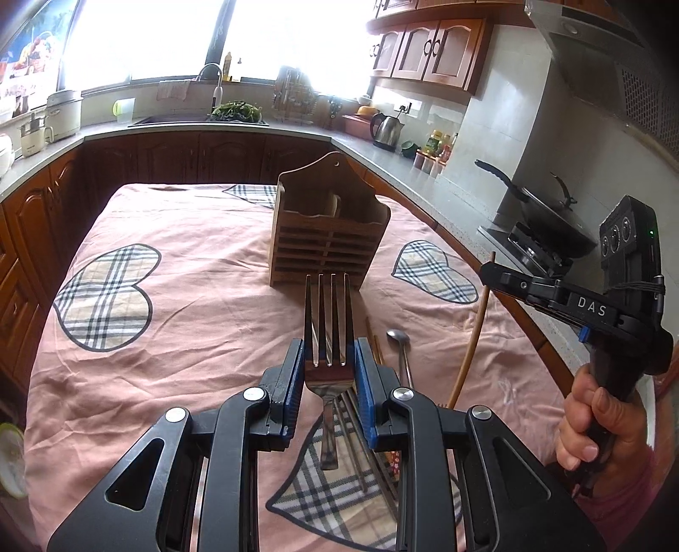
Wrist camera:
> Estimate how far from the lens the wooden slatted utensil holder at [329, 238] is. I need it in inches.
I'd say 13.1 in.
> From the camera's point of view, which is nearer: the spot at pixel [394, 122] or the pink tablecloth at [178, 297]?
The pink tablecloth at [178, 297] is nearer the lens.
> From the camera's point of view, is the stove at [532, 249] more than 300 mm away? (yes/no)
Yes.
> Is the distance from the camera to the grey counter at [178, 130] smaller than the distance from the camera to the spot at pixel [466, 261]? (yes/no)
No.
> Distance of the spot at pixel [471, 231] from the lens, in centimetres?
Estimated at 63.7 cm.
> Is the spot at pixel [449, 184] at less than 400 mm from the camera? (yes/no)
No.
